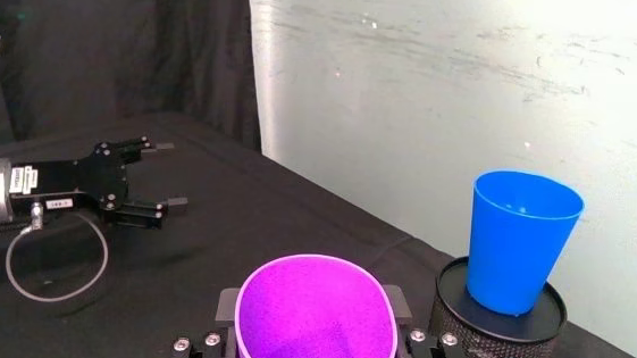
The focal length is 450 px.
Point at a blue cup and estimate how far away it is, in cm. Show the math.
Location: (500, 276)
Edges: (476, 301), (538, 176)
Apparent span = √((538 - 476)² + (301 - 176)²) = 140 px
Physical span ≈ 9.5 cm
Distance = focal length × physical span / apparent span = 450 × 9.5 / 140 = 30.5 cm
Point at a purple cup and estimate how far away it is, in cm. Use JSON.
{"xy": [316, 321], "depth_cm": 16.7}
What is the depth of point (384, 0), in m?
0.820
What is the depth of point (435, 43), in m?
0.765
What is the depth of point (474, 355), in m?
0.291
